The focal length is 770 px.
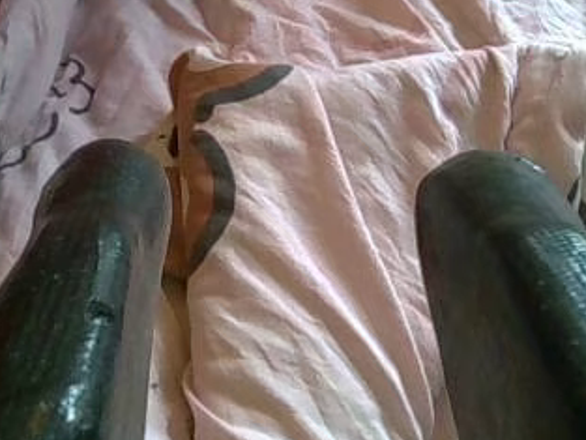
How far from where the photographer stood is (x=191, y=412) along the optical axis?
31.5 cm

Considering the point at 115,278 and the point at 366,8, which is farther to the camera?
the point at 366,8

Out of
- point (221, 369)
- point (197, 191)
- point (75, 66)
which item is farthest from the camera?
point (75, 66)

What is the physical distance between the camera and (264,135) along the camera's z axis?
37.2cm

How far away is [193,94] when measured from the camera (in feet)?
1.28

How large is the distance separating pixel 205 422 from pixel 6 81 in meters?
0.23

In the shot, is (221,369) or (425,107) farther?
(425,107)

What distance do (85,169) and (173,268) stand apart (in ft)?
0.86

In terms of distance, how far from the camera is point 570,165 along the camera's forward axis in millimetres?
418

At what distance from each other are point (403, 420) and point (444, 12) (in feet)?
1.17

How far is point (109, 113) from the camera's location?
0.45 metres

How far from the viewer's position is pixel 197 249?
348 millimetres

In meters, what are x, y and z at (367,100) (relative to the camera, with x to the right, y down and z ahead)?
(0.039, -0.065, 0.406)

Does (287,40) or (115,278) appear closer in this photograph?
(115,278)

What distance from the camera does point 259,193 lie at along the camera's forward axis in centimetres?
35.7

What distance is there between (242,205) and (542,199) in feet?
0.89

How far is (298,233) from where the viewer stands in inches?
14.03

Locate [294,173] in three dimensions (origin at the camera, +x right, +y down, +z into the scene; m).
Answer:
(0.000, -0.023, 0.369)

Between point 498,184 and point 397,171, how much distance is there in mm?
314

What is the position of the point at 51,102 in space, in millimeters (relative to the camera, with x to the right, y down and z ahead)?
(-147, -71, 443)

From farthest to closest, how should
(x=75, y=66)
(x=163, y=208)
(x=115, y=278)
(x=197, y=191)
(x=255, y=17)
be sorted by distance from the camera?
(x=255, y=17)
(x=75, y=66)
(x=197, y=191)
(x=163, y=208)
(x=115, y=278)

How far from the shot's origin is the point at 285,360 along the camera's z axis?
1.073ft

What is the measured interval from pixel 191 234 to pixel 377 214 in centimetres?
9.7
